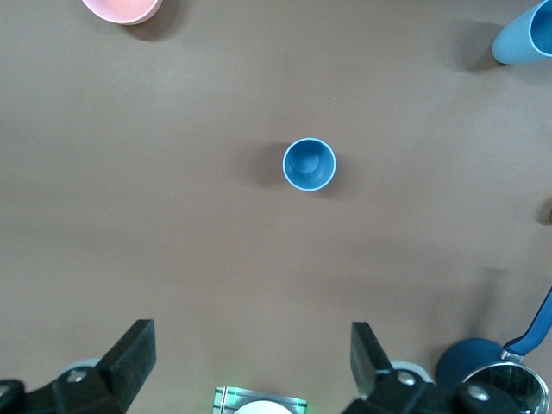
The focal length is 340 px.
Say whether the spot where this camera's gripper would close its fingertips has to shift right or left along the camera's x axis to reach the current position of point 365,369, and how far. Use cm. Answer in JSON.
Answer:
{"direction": "right", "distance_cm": 4.3}

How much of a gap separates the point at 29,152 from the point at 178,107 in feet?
0.954

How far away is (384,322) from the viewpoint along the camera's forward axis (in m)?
0.664

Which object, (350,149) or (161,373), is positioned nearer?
(350,149)

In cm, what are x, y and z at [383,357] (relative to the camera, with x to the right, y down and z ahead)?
(3.7, 5.3, 11.7)

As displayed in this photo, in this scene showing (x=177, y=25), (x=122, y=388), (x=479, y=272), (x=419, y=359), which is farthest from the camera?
(x=419, y=359)

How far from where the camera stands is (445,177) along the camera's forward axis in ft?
1.968

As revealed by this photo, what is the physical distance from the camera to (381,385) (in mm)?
103

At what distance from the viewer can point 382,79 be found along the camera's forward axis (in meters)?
0.566

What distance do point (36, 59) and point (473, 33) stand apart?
2.438 feet

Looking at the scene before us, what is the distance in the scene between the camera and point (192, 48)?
56.3cm

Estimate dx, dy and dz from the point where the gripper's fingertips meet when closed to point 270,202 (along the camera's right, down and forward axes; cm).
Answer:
(-0.4, -7.1, 45.3)

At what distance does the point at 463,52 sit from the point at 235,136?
41.2 cm

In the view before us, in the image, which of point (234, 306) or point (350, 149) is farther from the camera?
point (234, 306)

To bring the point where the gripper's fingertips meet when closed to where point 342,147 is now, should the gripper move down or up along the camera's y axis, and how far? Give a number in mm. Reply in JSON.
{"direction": "up", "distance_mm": 169}

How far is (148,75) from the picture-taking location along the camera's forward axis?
57.4 centimetres

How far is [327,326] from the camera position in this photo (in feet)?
2.195

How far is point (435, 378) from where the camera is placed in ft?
2.253

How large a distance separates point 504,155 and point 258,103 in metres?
0.446

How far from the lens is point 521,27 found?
0.478 meters

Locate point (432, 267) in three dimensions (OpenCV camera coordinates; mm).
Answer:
(296, 114, 637)

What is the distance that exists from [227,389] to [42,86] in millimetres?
685

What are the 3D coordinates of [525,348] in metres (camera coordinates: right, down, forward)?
(0.429, 0.244, 0.574)

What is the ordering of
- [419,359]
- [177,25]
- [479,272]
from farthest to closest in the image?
1. [419,359]
2. [479,272]
3. [177,25]

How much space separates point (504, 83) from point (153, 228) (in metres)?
0.676

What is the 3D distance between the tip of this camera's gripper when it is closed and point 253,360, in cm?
58.7

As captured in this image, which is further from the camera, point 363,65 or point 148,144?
point 148,144
